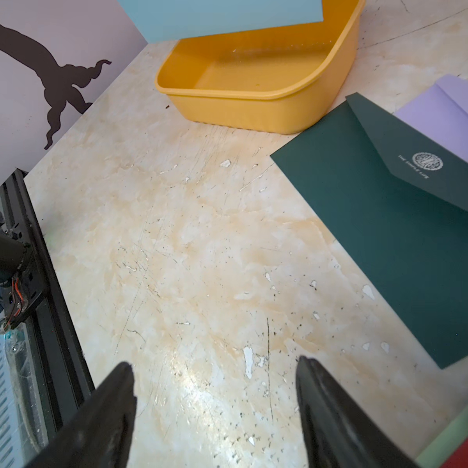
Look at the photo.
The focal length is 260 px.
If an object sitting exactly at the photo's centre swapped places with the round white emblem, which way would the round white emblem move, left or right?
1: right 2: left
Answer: 2
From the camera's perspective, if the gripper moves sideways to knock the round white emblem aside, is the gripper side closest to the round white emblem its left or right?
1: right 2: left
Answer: 1
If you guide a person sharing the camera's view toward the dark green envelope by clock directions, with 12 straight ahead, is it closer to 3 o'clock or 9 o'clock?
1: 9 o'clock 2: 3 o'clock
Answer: 2
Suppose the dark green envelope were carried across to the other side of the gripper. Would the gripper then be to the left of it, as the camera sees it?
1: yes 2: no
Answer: 2
